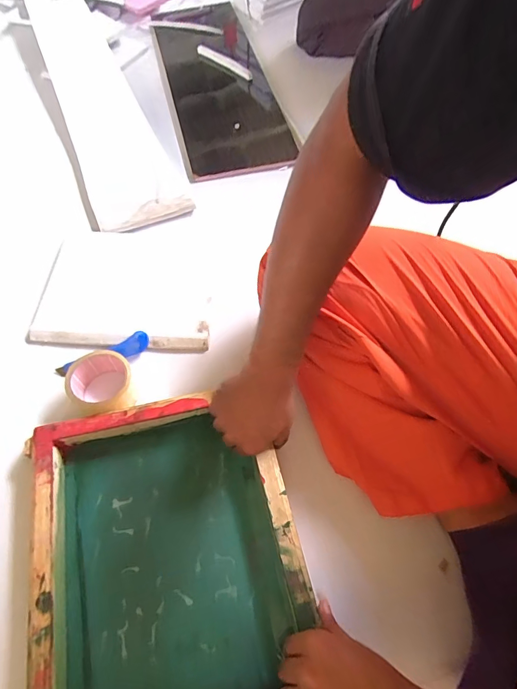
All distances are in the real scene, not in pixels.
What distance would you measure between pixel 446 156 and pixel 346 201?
0.080 m

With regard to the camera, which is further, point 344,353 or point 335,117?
point 344,353

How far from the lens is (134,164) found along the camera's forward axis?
1266mm

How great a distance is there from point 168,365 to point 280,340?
261 millimetres

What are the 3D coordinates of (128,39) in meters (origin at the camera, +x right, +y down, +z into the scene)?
(-0.308, -0.704, 1.030)

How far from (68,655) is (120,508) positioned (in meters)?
0.162

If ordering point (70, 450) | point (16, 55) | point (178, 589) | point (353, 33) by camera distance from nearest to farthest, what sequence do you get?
1. point (178, 589)
2. point (70, 450)
3. point (353, 33)
4. point (16, 55)

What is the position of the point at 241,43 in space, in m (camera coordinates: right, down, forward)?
(-0.045, -0.757, 1.127)

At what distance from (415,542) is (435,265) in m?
0.338

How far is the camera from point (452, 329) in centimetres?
45.2

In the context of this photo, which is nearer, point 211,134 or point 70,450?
point 70,450

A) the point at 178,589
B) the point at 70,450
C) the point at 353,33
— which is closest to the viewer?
the point at 178,589

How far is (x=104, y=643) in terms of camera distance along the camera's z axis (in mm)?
400

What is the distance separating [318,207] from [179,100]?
1.209m

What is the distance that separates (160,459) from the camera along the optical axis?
523mm

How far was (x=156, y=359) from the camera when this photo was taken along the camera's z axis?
2.014 ft

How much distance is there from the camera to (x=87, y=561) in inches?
17.63

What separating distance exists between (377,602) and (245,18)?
50.83 inches

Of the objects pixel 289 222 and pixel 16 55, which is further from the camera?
pixel 16 55

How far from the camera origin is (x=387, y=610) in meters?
0.441

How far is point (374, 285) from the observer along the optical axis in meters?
0.465

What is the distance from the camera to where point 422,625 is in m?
0.427

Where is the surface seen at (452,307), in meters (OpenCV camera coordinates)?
(0.218, -0.037, 0.460)
